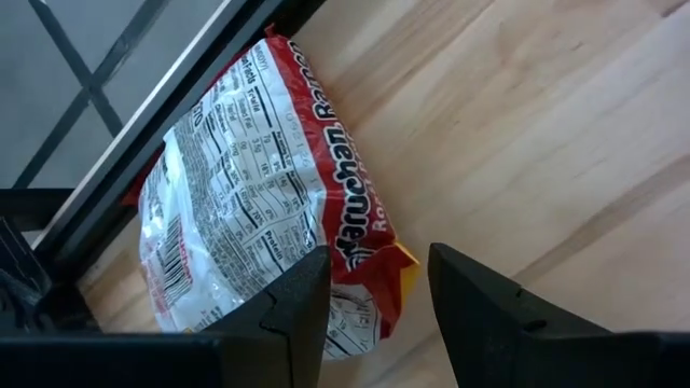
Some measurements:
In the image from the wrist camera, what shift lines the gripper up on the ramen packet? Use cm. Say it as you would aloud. left: four centimetres, up: one centimetre
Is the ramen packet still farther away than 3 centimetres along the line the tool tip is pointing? no
